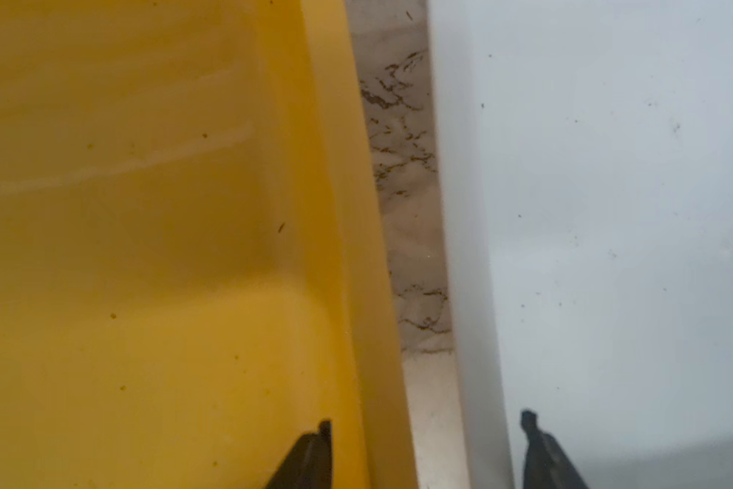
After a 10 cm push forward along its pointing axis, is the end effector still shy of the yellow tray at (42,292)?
no
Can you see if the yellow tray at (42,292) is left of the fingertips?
yes
